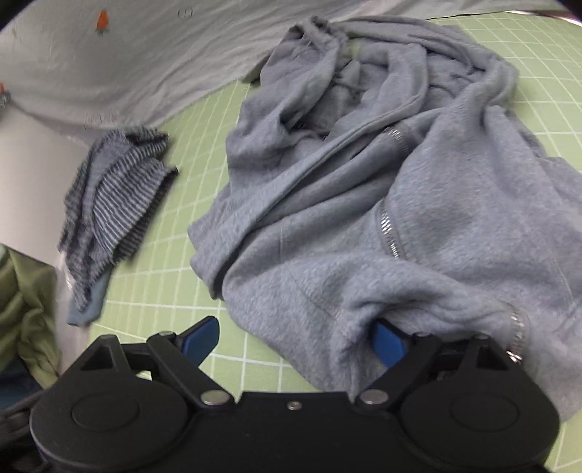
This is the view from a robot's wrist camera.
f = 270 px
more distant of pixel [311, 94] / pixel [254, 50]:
pixel [254, 50]
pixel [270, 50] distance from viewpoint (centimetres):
40.9
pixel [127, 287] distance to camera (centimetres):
36.5
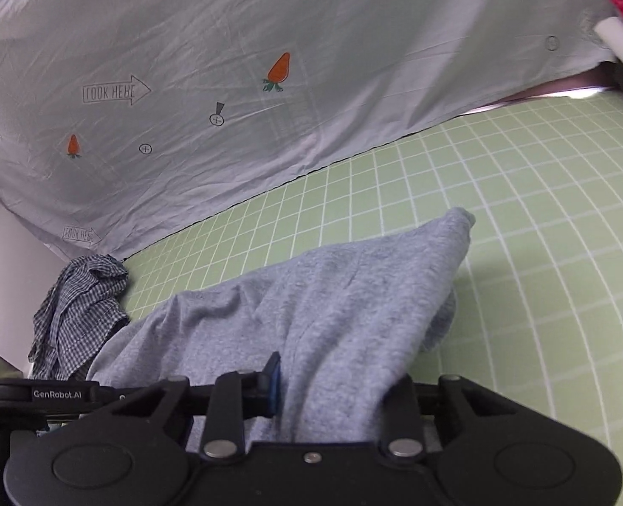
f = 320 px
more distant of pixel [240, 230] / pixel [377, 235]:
pixel [240, 230]
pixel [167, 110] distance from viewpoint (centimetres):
49.1
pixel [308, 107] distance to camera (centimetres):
47.4
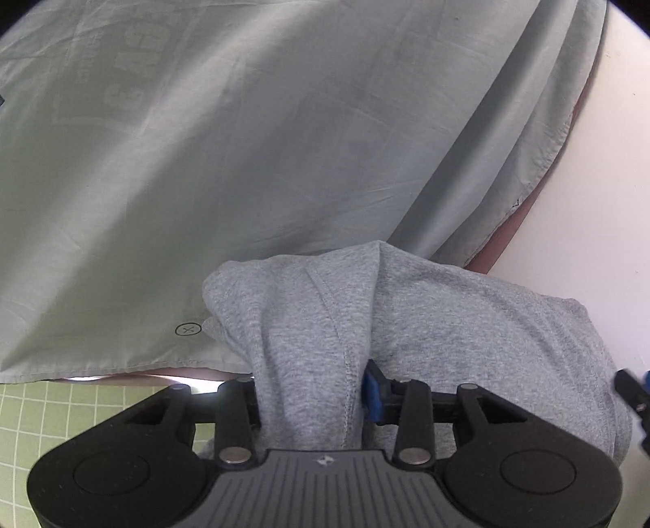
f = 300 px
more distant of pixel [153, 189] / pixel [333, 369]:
pixel [153, 189]
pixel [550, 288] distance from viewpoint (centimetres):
25.9
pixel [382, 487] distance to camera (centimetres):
5.1
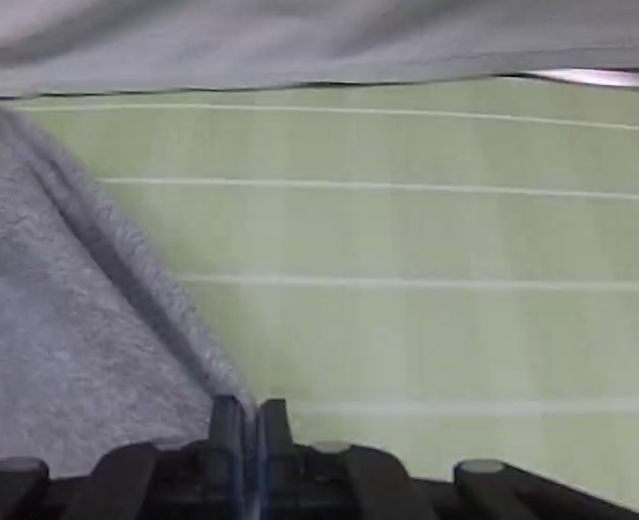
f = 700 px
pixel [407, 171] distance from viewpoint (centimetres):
28.6
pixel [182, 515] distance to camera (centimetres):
9.1
